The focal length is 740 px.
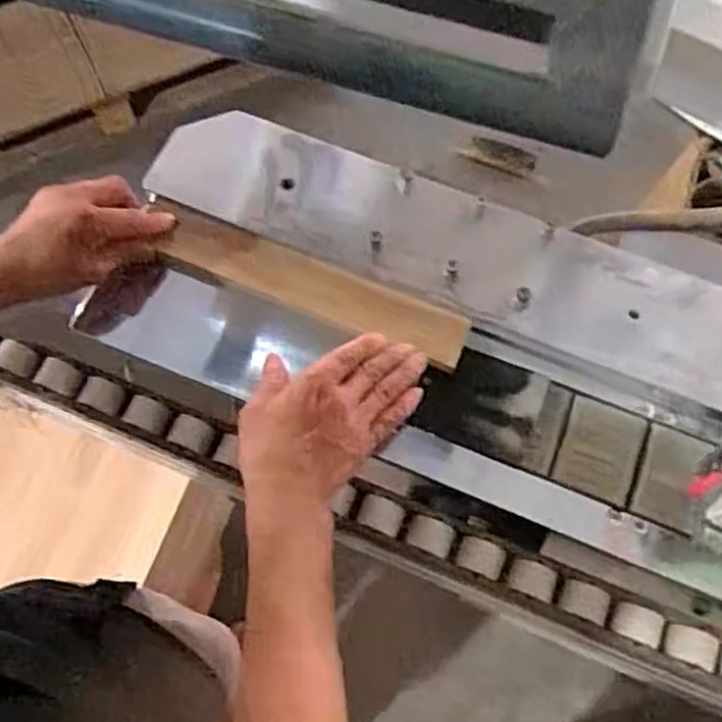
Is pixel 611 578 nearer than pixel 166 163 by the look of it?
Yes

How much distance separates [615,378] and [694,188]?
2.713ft

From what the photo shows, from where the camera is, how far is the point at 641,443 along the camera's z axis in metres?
0.60

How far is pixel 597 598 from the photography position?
569 mm

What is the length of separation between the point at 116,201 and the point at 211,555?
32.29 inches

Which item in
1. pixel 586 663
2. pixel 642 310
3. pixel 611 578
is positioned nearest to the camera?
pixel 611 578

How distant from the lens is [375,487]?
59.2 cm

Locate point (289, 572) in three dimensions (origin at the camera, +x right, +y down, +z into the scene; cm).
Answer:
(-4.3, 12.7, 45.0)

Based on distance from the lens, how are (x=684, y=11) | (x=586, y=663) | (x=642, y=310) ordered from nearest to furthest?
1. (x=684, y=11)
2. (x=642, y=310)
3. (x=586, y=663)

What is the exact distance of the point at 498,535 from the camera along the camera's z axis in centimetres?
58.3

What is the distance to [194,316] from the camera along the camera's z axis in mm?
947

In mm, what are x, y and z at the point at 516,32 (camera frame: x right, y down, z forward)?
(80, -169, 383)

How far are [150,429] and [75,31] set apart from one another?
1.41m

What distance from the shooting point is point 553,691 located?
1399 millimetres

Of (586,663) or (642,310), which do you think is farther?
(586,663)

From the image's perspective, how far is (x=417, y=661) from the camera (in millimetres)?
1463

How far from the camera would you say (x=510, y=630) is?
1.48 m

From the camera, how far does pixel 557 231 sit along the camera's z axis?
0.65 m

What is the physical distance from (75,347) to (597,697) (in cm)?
120.1

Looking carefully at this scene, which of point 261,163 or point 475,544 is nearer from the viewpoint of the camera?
point 475,544

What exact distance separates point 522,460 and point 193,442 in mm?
268

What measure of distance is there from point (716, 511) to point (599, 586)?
4.39 inches

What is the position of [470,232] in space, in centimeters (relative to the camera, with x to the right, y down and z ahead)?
(9.4, -11.1, 64.2)
